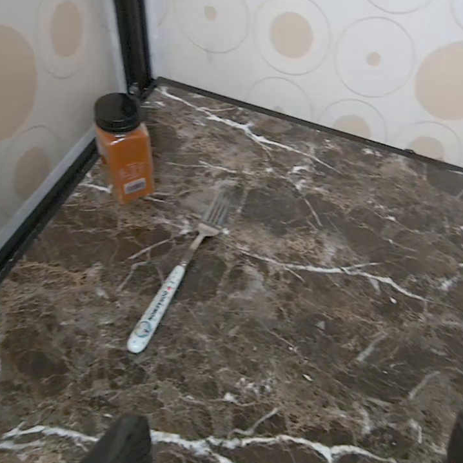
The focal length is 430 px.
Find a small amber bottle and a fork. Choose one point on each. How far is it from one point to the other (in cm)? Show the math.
Small amber bottle: at (122, 138), depth ~ 41.3 cm
Fork: at (213, 221), depth ~ 47.3 cm
Difference in the image plane ~ 10.8 cm
Depth difference = 47.3 - 41.3 = 6.0 cm
Distance = sqrt(difference in the image plane**2 + depth difference**2) = sqrt(10.8**2 + 6.0**2) = 12.4 cm
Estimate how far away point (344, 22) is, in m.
0.549
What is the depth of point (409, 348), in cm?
41.8
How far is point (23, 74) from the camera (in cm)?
44.5
